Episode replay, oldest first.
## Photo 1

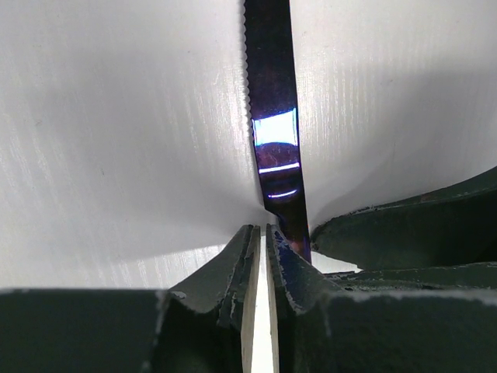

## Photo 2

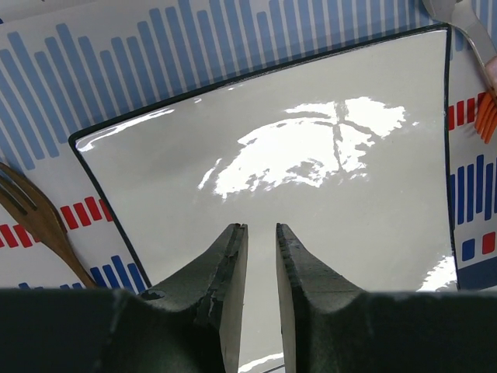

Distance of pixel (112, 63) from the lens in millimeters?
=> ~192 millimetres
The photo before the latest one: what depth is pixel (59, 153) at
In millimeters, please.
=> ~127 millimetres
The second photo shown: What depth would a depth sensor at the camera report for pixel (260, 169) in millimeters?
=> ~214 millimetres
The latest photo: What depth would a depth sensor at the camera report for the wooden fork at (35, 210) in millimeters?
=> ~214 millimetres
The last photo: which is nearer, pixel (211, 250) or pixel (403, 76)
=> Pixel (211, 250)
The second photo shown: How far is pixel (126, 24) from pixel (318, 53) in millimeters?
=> ~107 millimetres
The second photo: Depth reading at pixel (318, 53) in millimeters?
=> ~193 millimetres
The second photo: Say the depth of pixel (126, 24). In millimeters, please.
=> ~186 millimetres
